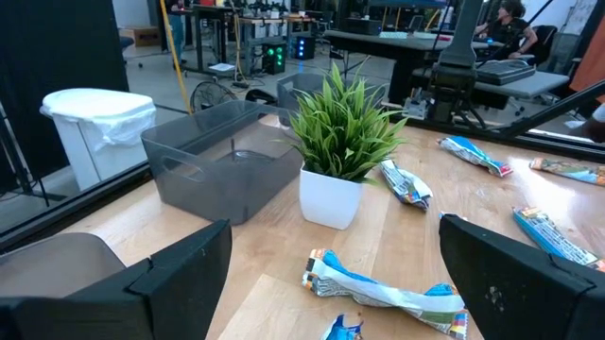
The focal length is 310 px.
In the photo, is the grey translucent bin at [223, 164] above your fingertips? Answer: yes
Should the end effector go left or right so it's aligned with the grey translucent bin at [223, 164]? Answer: left
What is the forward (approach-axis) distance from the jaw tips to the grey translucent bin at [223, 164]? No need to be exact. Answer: 7 inches
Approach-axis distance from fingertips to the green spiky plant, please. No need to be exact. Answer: 8 inches
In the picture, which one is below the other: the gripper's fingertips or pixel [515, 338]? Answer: pixel [515, 338]
